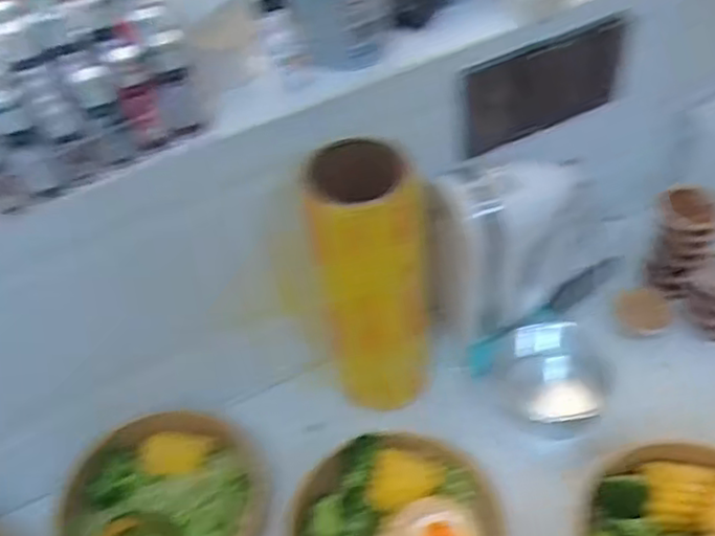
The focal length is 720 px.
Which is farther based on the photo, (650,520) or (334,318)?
(334,318)

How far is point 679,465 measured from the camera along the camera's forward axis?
1.889ft

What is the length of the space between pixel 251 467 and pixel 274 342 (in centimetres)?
12.0

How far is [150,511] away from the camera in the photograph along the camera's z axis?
61.1 cm

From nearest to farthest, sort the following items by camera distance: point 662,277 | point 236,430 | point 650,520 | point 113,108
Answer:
1. point 113,108
2. point 650,520
3. point 236,430
4. point 662,277

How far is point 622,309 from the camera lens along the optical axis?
2.441 ft

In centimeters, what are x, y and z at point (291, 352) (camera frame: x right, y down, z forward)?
(-6.3, 8.1, 69.6)

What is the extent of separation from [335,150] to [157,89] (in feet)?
0.433

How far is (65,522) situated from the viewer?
60.0 centimetres

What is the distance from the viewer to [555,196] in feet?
2.161

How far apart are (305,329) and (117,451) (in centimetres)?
19.6

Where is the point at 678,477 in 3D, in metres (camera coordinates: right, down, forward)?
(0.256, 0.167, 0.569)

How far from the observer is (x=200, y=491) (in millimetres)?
619

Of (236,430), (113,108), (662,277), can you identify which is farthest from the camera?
(662,277)

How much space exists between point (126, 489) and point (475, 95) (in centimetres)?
45.6

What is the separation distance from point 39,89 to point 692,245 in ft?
1.913

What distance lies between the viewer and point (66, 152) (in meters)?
0.492

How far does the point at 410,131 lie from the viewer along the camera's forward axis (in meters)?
0.650

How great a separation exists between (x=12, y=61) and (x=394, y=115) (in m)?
0.301

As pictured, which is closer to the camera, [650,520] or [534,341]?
[650,520]

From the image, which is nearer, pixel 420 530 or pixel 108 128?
pixel 108 128

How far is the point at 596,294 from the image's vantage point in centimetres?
75.6

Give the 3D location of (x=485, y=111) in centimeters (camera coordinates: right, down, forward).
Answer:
(11.3, -13.8, 63.6)
